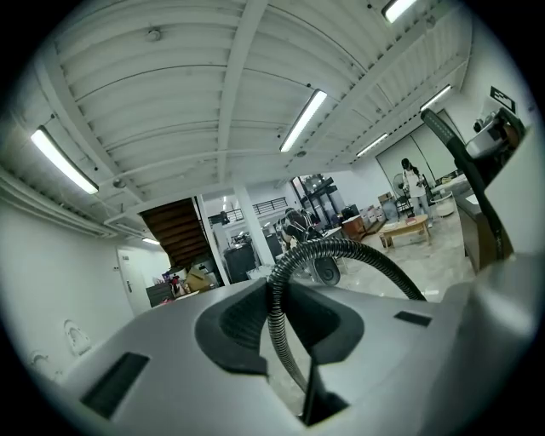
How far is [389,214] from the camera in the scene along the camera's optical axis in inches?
152.93

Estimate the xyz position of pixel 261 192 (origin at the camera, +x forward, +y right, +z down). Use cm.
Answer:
(623.5, -51.7, -122.6)

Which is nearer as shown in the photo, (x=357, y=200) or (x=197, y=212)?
(x=197, y=212)

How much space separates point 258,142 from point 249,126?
0.445 metres

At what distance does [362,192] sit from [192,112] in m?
6.221

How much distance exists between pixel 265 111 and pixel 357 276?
9.933 feet

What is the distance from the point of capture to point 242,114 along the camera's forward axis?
143.8 cm

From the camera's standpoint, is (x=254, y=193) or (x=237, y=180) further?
(x=254, y=193)

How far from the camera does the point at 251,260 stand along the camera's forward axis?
258.7 cm

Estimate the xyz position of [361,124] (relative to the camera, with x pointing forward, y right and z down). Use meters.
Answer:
(2.408, 2.238, -2.339)

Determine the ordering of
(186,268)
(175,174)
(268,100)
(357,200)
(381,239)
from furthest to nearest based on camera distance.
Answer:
(357,200), (186,268), (381,239), (175,174), (268,100)

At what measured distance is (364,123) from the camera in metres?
2.357

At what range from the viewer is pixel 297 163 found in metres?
3.461

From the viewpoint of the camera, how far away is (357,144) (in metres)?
3.352

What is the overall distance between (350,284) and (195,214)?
3647mm

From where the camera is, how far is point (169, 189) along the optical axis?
2088 millimetres

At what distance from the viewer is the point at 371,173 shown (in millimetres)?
4469
